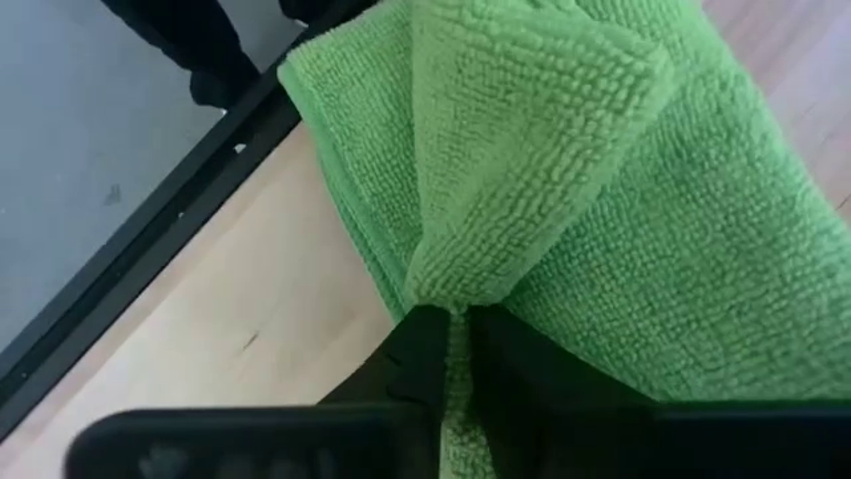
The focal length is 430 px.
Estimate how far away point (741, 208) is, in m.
0.10
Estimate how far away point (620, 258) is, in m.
0.10
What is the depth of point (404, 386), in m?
0.06
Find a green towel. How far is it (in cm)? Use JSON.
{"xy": [568, 180], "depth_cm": 8.9}
